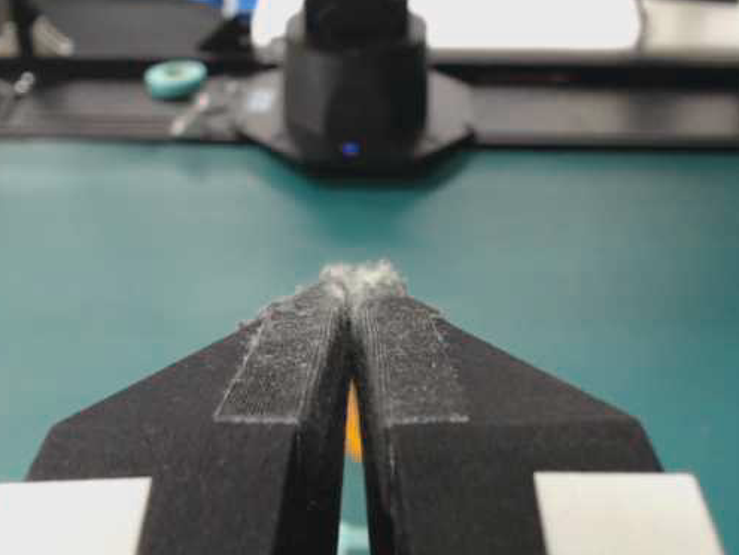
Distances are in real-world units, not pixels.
Q1. Checking: how far is the point at (218, 88) from the point at (501, 82)? Tell me briefly.
A1. ~25.6 centimetres

Q2. Would you say the point at (687, 369) is behind the point at (730, 136), depth-wise, from the camera's view?
A2. No.

Q3. Please compute the straight-line distance between the point at (730, 136) and the point at (674, 97). Answer in a sentence.
A3. They're about 8.2 centimetres apart.

